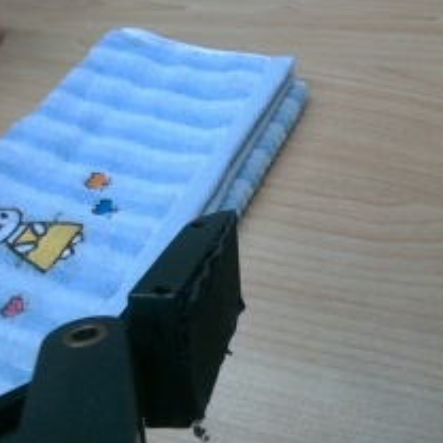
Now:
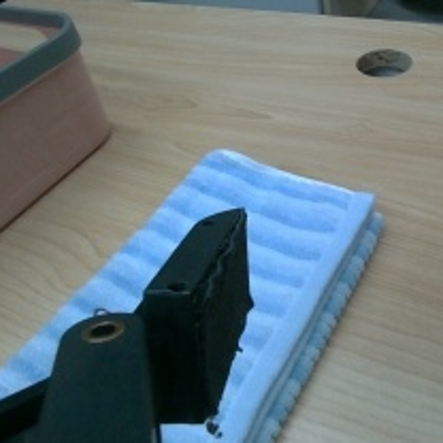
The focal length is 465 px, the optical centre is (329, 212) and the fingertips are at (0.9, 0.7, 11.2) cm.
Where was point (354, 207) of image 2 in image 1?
[270, 70]
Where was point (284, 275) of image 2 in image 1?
[192, 145]
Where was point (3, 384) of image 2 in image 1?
out of view
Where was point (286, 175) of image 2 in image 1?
[195, 49]
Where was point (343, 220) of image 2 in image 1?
[259, 84]
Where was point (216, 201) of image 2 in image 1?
[116, 81]
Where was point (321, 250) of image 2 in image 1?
[233, 115]
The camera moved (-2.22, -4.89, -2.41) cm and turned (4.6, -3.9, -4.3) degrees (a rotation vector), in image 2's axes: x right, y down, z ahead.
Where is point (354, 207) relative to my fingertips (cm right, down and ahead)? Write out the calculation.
Match in image 1: (270, 70)
Lens distortion: small
Without the rotation = (270, 70) rotated by (-4.6, 3.9, 4.3) degrees = (312, 108)
Parallax in y = 108 - 207 = -99 px
Pixels from centre = 108 - 212 = -104 px
Depth = (focal length * move down - pixels from centre * move ahead) / parallax = (465 * (-4.89) - (-104) * (-2.41)) / (-99) = (-2273.85 - 250.64) / (-99) = -2524.49 / (-99) = 25.5 cm
Right of the camera = (x - centre x) * depth / focal length = (354 - 329) * 25.5 / 465 = 1.4 cm
Down from the camera = (y - centre y) * depth / focal length = (207 - 212) * 25.5 / 465 = -0.3 cm
Offset = (right, down, depth) - fingertips = (1.4, -0.3, 25.5) - (0.9, 0.7, 11.2) = (0.5, -1.0, 14.3) cm
Between the fingers? no
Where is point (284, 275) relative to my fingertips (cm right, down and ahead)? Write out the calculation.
Match in image 1: (192, 145)
Lens distortion: small
Without the rotation = (192, 145) rotated by (-4.6, 3.9, 4.3) degrees = (231, 175)
Parallax in y = 175 - 275 = -100 px
Pixels from centre = 175 - 212 = -37 px
Depth = (focal length * move down - pixels from centre * move ahead) / parallax = (465 * (-4.89) - (-37) * (-2.41)) / (-100) = (-2273.85 - 89.17) / (-100) = -2363.02 / (-100) = 23.6 cm
Right of the camera = (x - centre x) * depth / focal length = (284 - 329) * 23.6 / 465 = -2.3 cm
Down from the camera = (y - centre y) * depth / focal length = (275 - 212) * 23.6 / 465 = 3.2 cm
Offset = (right, down, depth) - fingertips = (-2.3, 3.2, 23.6) - (0.9, 0.7, 11.2) = (-3.2, 2.5, 12.4) cm
Between the fingers? no
